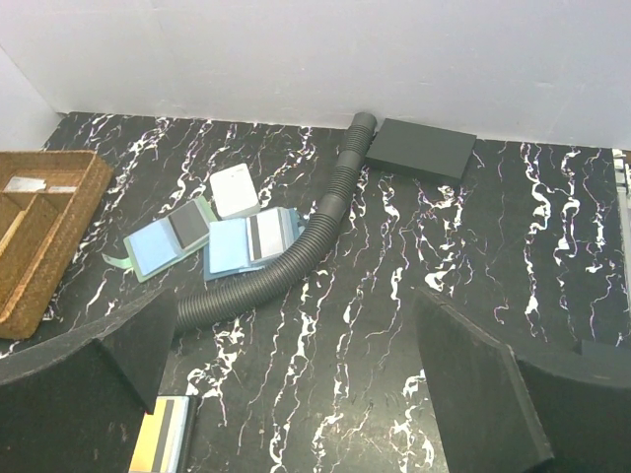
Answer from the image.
Measure how much further back pixel (x=175, y=287) is relative to pixel (x=336, y=431). Answer: About 5.9 inches.
Which of these two is further from the camera: pixel (x=542, y=65), pixel (x=136, y=99)? Answer: Pixel (x=136, y=99).
Please report the distance between the lens and pixel (x=286, y=276). Answer: About 23.9 inches.
How far from the camera would you say pixel (x=369, y=400) is? Answer: About 20.8 inches.
